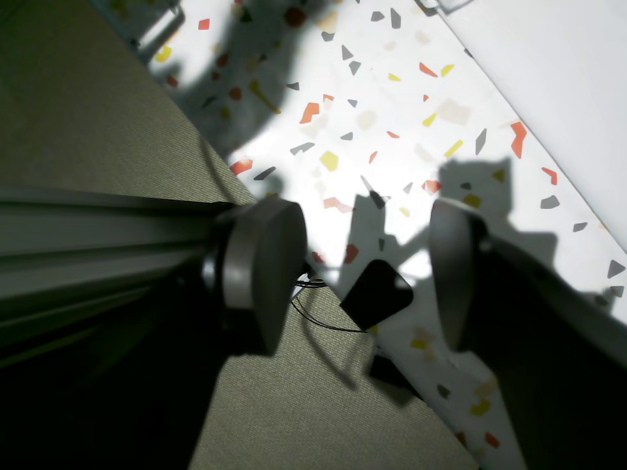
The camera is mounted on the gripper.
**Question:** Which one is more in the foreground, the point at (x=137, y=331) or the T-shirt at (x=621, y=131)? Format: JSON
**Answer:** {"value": "point at (x=137, y=331)"}

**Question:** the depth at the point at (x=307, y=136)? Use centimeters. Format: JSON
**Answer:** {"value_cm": 23.4}

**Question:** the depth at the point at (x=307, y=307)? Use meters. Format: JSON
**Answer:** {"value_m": 1.072}

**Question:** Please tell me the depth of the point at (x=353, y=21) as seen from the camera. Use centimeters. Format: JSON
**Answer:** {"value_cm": 22.4}

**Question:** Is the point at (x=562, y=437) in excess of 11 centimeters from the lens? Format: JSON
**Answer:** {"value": false}

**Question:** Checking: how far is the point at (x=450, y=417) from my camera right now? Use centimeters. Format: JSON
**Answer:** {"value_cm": 21.3}

